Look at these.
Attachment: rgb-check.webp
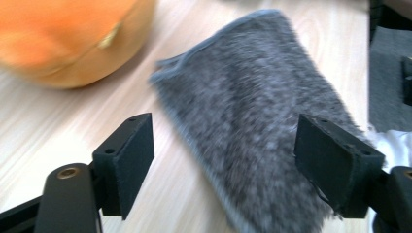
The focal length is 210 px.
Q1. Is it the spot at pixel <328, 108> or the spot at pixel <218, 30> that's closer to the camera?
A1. The spot at pixel <328, 108>, by the look of it.

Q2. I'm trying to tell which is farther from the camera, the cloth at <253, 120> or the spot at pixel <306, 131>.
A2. The cloth at <253, 120>, it's more distant.

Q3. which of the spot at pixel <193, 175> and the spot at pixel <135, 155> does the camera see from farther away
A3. The spot at pixel <193, 175> is more distant.

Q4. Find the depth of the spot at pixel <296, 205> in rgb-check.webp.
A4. Roughly 11.6 centimeters.

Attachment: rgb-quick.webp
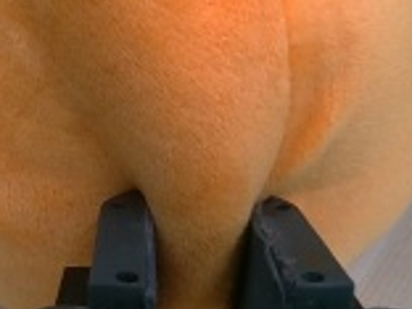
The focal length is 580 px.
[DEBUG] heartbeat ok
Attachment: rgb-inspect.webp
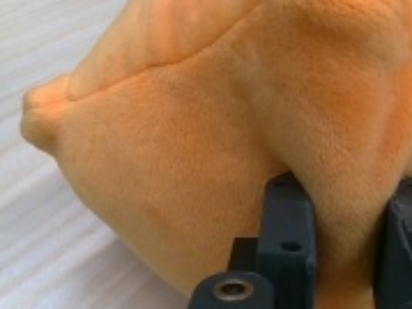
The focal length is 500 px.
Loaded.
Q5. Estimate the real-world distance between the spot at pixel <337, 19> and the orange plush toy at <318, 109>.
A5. ~1.5 centimeters

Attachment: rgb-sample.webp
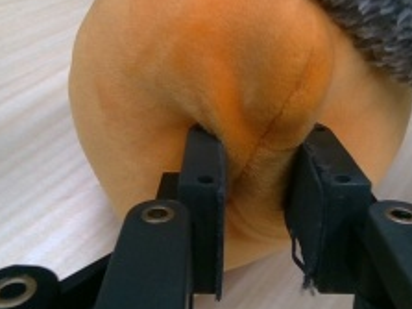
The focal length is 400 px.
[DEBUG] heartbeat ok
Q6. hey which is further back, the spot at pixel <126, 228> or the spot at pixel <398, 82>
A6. The spot at pixel <398, 82>.

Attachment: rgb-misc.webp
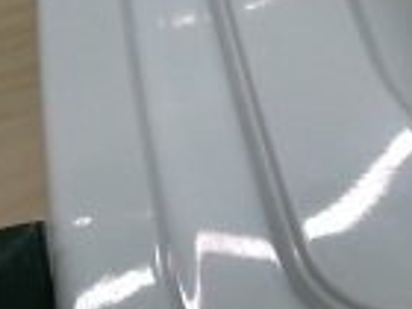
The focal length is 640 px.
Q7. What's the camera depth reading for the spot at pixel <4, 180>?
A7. I'd say 27.0 centimeters.

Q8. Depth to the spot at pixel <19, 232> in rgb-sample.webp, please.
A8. Roughly 16.1 centimeters.

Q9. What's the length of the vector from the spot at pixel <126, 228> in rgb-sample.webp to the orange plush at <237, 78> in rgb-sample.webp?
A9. About 3.7 centimeters apart.

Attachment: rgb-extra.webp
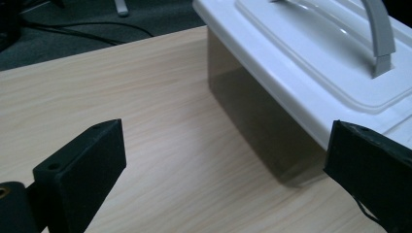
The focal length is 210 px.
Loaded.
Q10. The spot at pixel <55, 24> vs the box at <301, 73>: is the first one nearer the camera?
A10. No

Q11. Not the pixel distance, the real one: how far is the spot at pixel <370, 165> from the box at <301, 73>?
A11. About 11.3 centimeters, straight-line.

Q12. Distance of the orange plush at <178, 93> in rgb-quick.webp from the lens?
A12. Close to 8.3 centimeters.

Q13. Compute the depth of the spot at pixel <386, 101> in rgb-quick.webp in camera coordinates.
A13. That's 10.4 centimeters.

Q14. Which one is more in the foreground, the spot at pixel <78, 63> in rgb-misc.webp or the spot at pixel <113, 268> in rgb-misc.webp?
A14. The spot at pixel <113, 268> in rgb-misc.webp is closer.

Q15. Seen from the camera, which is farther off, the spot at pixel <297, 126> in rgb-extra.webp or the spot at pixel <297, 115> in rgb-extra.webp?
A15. The spot at pixel <297, 126> in rgb-extra.webp is farther.

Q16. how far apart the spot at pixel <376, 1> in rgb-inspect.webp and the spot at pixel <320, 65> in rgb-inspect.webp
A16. They're about 1.3 centimeters apart.

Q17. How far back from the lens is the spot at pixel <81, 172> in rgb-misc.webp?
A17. The depth is 10.7 centimeters.

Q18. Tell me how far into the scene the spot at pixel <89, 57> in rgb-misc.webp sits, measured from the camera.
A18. Around 13.1 centimeters.

